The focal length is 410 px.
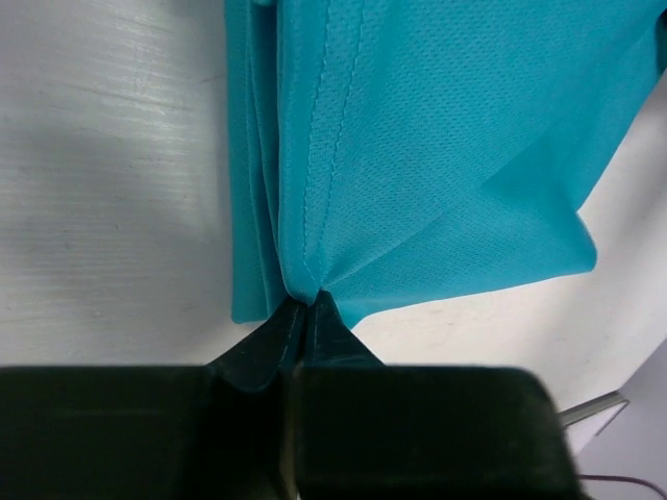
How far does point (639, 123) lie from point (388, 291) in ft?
0.633

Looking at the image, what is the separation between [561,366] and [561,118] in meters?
0.345

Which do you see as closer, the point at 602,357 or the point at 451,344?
the point at 451,344

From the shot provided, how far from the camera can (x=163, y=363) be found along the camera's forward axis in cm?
16.6

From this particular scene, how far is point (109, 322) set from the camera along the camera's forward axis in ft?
0.472

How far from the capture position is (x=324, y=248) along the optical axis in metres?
0.133

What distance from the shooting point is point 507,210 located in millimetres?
163

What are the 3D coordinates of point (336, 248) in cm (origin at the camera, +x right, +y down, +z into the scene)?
(0.3, -0.2, 13.6)

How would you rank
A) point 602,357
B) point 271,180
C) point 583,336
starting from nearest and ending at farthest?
point 271,180 → point 583,336 → point 602,357

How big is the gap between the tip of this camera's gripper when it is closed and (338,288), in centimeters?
1.1

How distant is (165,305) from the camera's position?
0.496 feet

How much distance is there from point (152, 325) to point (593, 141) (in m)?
0.208

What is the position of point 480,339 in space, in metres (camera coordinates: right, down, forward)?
(0.112, 0.061, 0.295)

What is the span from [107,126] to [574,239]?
7.42 inches

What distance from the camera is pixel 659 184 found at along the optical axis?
29.0 centimetres

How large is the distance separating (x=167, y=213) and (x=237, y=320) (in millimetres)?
56

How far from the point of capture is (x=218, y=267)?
15.2 cm

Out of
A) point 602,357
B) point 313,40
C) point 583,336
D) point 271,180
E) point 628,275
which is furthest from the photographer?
point 602,357

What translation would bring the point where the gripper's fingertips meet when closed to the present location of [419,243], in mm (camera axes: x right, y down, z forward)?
(41, -21, 7)

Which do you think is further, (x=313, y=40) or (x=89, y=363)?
(x=89, y=363)

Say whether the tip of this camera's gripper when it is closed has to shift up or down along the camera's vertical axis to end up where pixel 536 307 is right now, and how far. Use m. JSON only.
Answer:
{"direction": "down", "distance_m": 0.024}

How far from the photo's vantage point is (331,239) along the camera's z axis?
13.2cm

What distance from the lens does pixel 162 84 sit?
110mm

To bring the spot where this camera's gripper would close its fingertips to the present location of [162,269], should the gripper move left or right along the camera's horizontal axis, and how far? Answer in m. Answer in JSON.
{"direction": "left", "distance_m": 0.051}

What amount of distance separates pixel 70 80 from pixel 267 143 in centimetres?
5.1

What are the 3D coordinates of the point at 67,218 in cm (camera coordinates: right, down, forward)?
(-7.5, -1.0, 11.8)
